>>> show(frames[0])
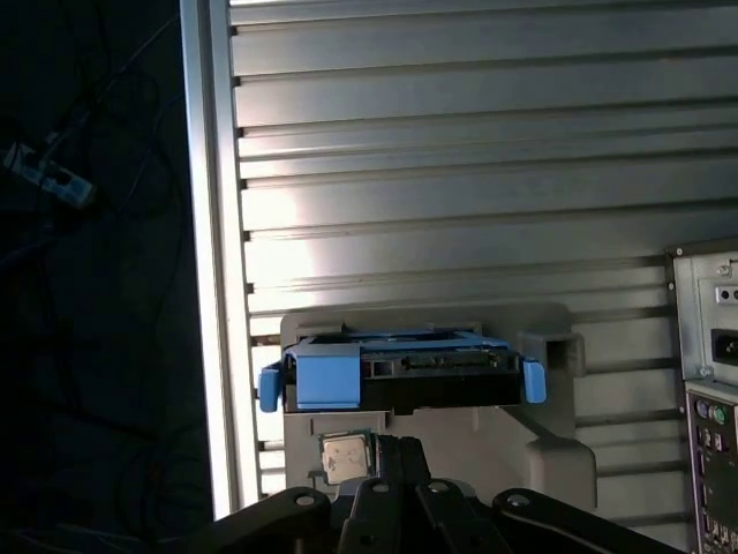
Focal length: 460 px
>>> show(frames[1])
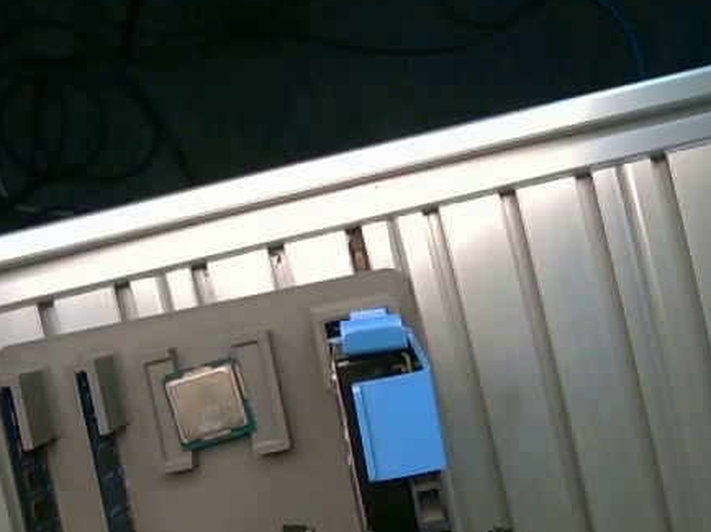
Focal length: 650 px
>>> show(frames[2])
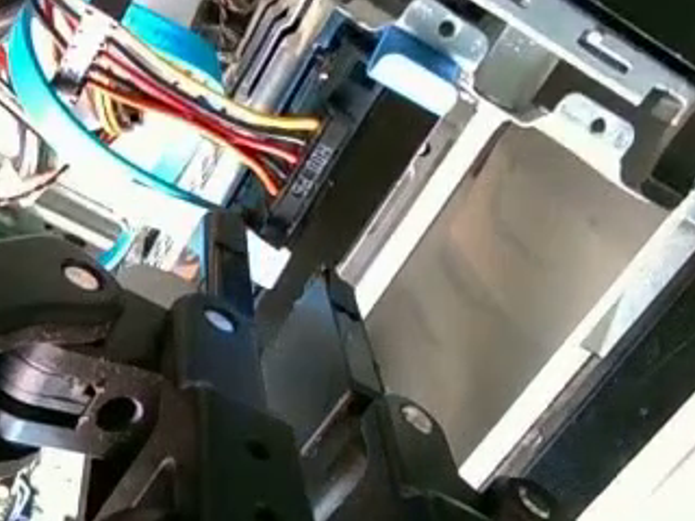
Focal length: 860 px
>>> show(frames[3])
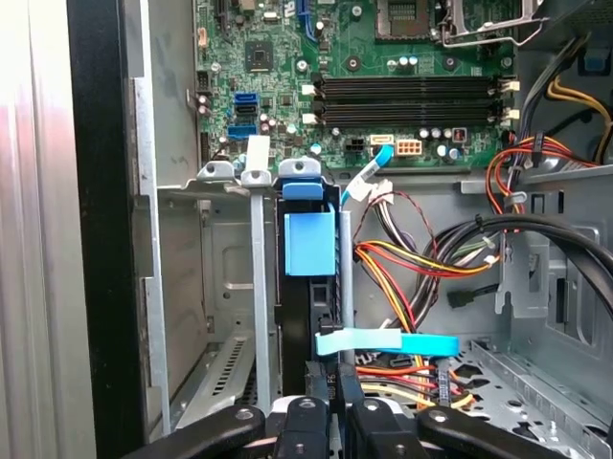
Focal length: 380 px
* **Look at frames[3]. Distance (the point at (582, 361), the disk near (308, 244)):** 20.0cm.
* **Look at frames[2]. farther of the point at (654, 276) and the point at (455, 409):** The point at (455, 409).
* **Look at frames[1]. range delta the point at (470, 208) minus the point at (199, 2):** -85.7cm.
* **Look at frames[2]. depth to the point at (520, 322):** 24.6cm.
